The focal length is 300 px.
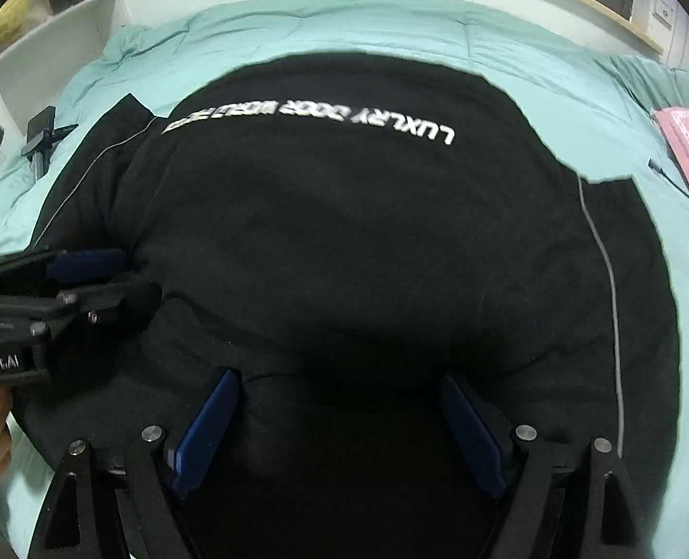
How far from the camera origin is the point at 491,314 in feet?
0.363

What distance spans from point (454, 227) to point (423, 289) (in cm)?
3.0

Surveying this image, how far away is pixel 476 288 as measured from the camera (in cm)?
11.3

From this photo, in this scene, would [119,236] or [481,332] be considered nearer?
[481,332]

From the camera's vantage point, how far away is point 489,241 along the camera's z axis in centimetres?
11.8

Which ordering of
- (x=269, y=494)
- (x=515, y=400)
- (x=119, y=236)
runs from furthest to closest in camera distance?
(x=119, y=236) → (x=515, y=400) → (x=269, y=494)

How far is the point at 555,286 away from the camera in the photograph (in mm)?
114

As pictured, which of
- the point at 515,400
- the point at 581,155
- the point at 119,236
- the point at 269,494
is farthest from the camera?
the point at 581,155

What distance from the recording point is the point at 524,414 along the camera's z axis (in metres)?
0.096

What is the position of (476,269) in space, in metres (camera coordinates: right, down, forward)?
(0.054, -0.005, 0.115)

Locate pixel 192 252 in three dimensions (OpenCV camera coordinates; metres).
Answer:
(-0.071, -0.013, 0.127)

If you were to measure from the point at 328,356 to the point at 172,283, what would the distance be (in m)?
0.083

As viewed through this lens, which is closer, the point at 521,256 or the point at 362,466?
the point at 362,466

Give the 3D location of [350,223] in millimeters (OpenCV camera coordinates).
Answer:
(2, -23, 120)

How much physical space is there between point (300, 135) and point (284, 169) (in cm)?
2.1

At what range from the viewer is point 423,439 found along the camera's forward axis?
0.317ft

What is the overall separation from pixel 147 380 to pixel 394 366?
0.341 feet

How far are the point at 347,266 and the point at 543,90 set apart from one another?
0.471 metres

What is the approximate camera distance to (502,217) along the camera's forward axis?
0.121 metres

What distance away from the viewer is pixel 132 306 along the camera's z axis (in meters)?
0.115

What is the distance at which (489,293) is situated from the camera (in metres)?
0.113

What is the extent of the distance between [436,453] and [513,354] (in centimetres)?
5.2

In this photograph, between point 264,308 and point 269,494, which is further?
point 264,308
